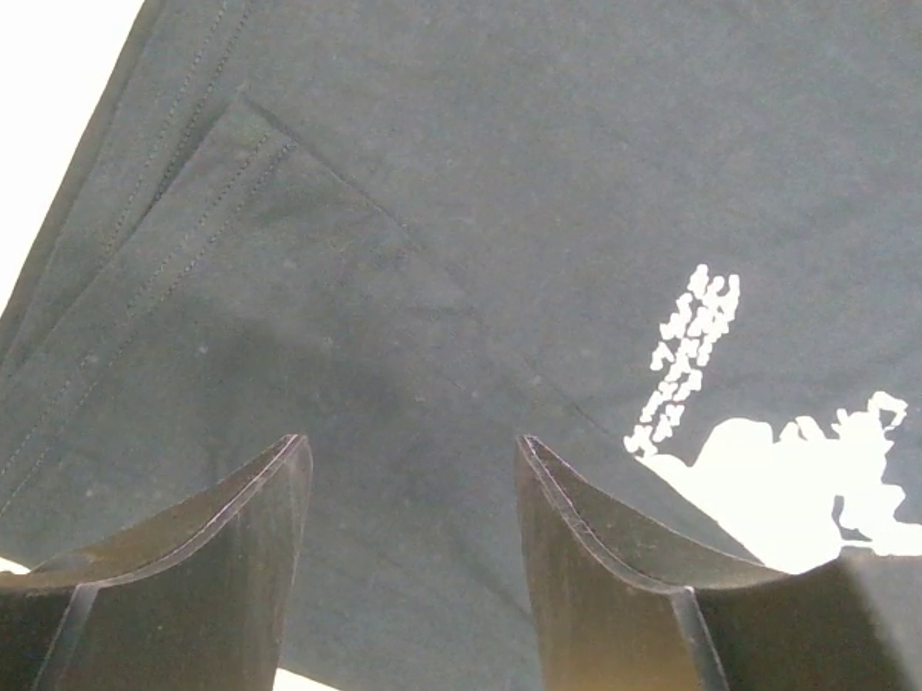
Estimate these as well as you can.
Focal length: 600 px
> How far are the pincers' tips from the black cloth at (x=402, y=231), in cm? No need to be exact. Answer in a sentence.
I'd put it at 10 centimeters.
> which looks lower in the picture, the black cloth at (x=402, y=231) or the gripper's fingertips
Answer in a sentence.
The gripper's fingertips are lower in the picture.
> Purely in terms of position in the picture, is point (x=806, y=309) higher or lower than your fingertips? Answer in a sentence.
In the picture, point (x=806, y=309) appears higher than the fingertips.
